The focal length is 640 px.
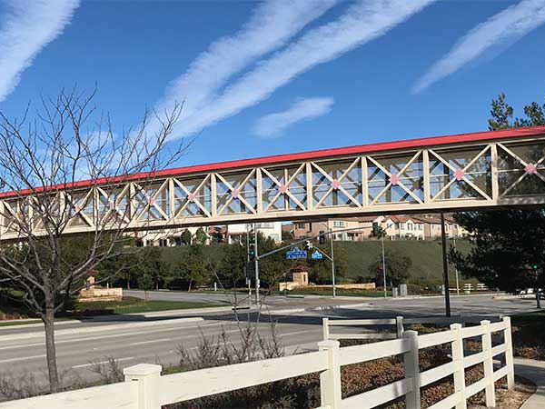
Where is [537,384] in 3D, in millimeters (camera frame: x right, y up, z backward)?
(4356, -2971, -10798)

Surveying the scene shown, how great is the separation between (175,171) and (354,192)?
7465 mm

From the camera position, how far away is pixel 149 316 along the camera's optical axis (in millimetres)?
38571

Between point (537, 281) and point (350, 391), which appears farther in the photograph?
point (537, 281)

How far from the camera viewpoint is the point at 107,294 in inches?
2401

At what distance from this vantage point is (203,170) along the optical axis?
85.1 feet

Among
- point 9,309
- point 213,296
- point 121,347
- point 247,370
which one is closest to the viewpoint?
point 247,370

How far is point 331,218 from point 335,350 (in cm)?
2080

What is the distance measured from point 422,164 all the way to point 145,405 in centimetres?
2027

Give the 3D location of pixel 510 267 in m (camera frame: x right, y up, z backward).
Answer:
(9.42, -2.50, -25.89)

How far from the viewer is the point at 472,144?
850 inches

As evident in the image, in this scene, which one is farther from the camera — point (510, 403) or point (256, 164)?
point (256, 164)

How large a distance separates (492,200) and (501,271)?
5.79m

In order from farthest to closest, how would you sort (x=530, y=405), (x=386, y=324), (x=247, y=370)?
(x=386, y=324)
(x=530, y=405)
(x=247, y=370)

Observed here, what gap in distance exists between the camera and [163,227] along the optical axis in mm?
13619

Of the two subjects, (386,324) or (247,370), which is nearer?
(247,370)

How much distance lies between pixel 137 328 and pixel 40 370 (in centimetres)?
1407

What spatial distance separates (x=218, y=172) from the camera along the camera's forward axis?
26.0 m

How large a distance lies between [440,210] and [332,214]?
3.84 m

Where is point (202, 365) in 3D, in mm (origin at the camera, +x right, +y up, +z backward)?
(-1000, -2287, -9099)

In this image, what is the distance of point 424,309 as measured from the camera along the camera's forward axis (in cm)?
4330

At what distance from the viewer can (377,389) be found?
18.1ft

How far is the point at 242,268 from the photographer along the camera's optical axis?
66.7 metres
